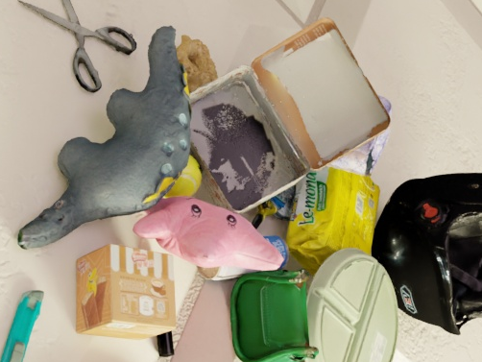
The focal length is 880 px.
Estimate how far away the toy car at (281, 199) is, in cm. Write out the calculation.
Edges: (263, 209), (296, 187)
True span ≈ 5.9 cm
Span in the image = sqrt((296 - 263)^2 + (209 - 187)^2) = 40 px
Distance = focal length * true span / span in the image = 880 * 5.9 / 40 = 129.8 cm
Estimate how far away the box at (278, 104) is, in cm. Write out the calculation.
Edges: (196, 195), (375, 92)
True span ≈ 28.3 cm
Span in the image = sqrt((375 - 196)^2 + (195 - 92)^2) = 207 px
Distance = focal length * true span / span in the image = 880 * 28.3 / 207 = 120.3 cm
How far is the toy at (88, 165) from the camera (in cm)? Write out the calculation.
Edges: (176, 50), (19, 245)
True span ≈ 31.0 cm
Span in the image = sqrt((176 - 19)^2 + (245 - 50)^2) = 250 px
Distance = focal length * true span / span in the image = 880 * 31.0 / 250 = 109.1 cm
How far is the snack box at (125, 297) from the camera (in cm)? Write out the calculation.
Edges: (75, 291), (174, 291)
True span ≈ 11.9 cm
Span in the image = 174 - 75 = 99 px
Distance = focal length * true span / span in the image = 880 * 11.9 / 99 = 105.8 cm
